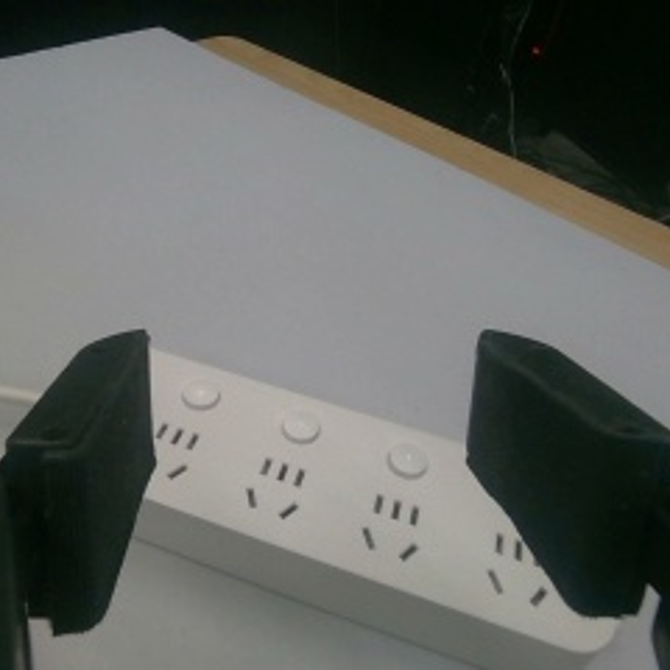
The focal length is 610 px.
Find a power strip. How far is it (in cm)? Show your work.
Position in the image: (328, 503)
Opposite edges: (339, 612), (407, 428)
Span in pixels = √((407 - 339)² + (612 - 428)²) = 196 px
True span ≈ 7.2 cm
Distance from the camera = focal length × true span / span in pixels = 610 × 7.2 / 196 = 22.4 cm
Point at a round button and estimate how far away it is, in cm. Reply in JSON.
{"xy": [406, 456], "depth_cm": 22.6}
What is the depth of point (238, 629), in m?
0.207
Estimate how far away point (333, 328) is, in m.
0.326
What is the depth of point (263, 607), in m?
0.213
